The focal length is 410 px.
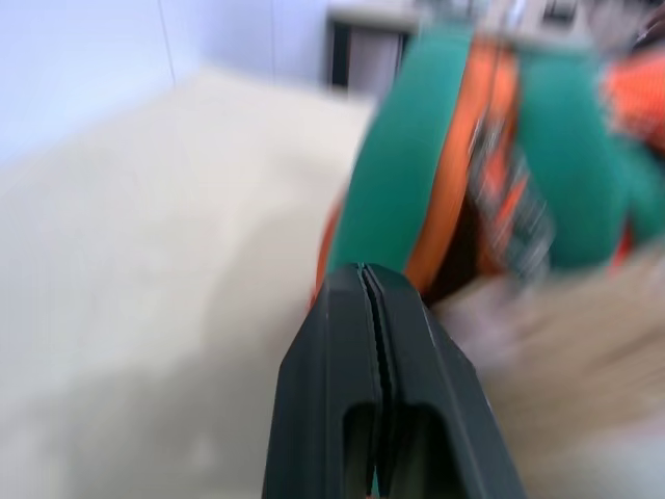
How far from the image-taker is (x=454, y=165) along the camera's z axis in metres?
0.110

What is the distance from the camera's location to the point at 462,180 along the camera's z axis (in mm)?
112

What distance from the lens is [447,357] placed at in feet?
0.214

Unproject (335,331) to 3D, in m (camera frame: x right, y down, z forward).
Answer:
(0.000, 0.012, 0.064)

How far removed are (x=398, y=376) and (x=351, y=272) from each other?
0.084 ft

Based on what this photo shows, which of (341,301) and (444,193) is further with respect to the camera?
(444,193)

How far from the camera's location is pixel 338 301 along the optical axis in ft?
0.229

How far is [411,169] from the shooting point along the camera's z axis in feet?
0.358

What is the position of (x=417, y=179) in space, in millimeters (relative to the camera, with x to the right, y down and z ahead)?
(23, -19, 109)

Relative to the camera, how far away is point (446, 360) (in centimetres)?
6.5

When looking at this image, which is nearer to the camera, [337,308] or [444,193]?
[337,308]

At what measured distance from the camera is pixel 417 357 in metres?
0.063

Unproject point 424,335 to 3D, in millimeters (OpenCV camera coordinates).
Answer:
(15, 14, 67)

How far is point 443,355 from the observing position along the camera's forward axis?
0.065 meters

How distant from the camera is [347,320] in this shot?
0.066 m

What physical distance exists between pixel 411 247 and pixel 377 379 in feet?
0.199

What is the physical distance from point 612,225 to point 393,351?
0.297 feet
